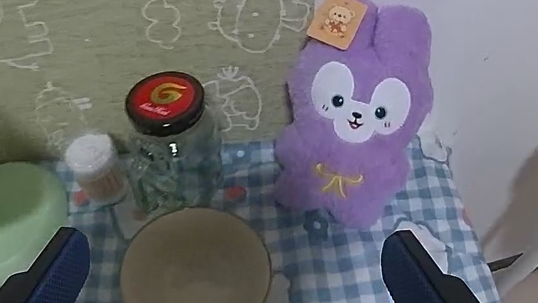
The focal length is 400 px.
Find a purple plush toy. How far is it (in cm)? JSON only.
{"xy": [361, 103], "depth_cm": 33.2}
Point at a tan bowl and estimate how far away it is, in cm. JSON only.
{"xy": [197, 269], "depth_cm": 34.8}
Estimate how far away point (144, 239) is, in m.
0.333
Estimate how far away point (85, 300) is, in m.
0.354
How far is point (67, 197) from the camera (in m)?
0.443
